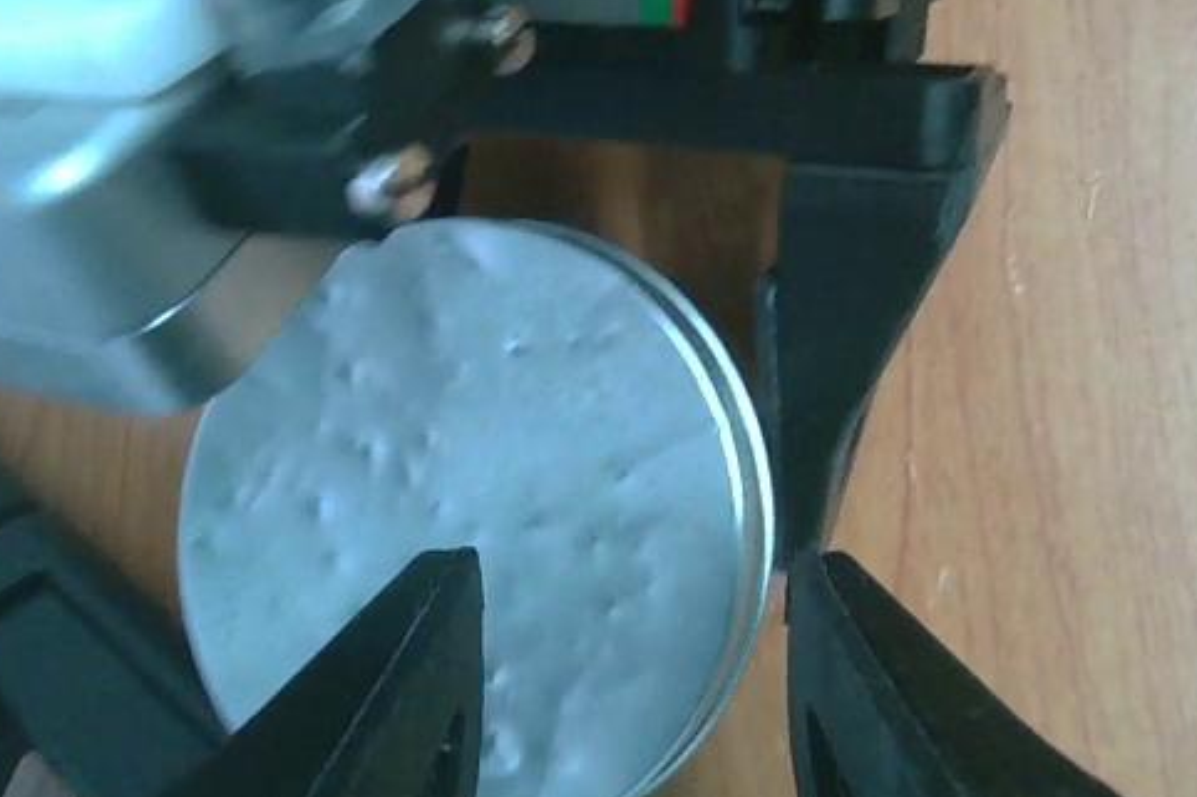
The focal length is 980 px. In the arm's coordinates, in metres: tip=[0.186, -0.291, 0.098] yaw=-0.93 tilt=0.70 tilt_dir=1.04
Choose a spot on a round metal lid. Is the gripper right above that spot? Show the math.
Round metal lid: at (497, 388)
Going straight down, the gripper lands at: (696, 584)
Error right in the picture ≈ -0.027 m
Error up in the picture ≈ 0.024 m
Picture right, in the arm's axes = (cos(yaw), sin(yaw)) = (cos(-0.93), sin(-0.93)) = (0.598, -0.802)
Picture up, in the arm's axes = (-sin(yaw), cos(yaw)) = (0.802, 0.598)
Move = error right × picture right + error up × picture up = -0.027 × (0.598, -0.802) + 0.024 × (0.802, 0.598) = (0.003, 0.036) m
New position = tip + move = (0.186, -0.291) + (0.003, 0.036) = (0.189, -0.255) m
Length of the move = √(0.003² + 0.036²) = 0.036 m
Lined up (within 0.02 m)? 0.036 ≥ 0.02, so no
